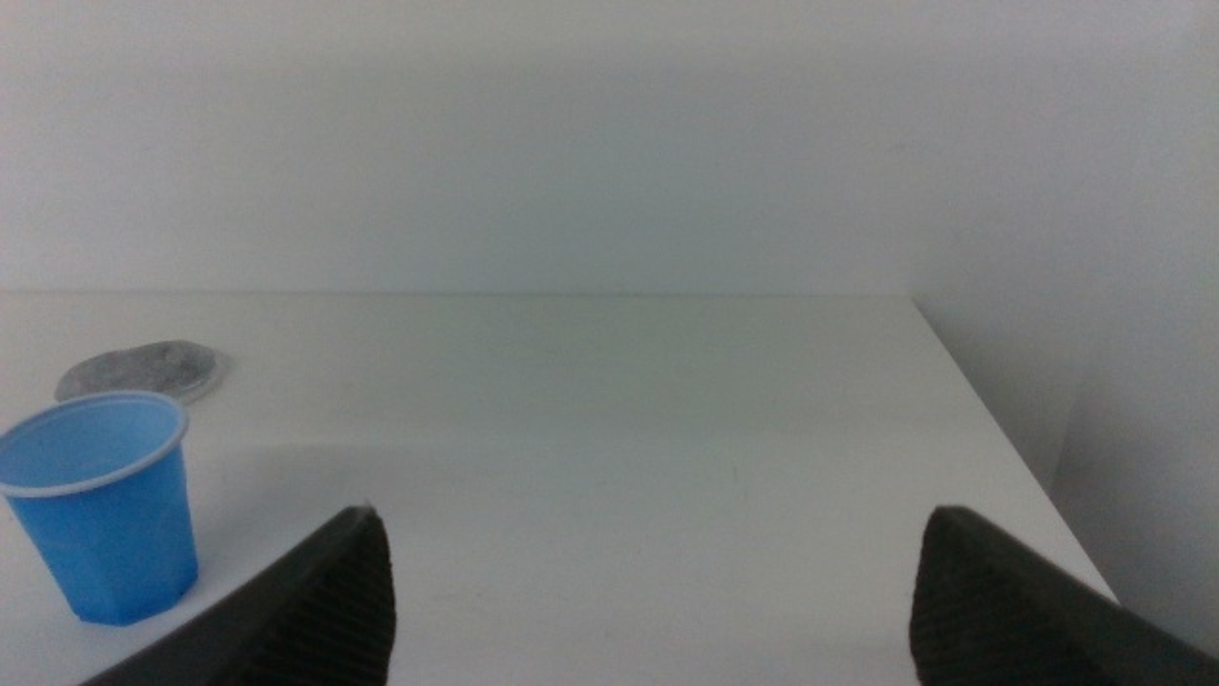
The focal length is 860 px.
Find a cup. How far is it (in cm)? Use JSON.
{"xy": [90, 456], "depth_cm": 35.9}
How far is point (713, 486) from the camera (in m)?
0.438
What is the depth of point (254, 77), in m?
0.589
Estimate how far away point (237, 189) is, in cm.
62.7
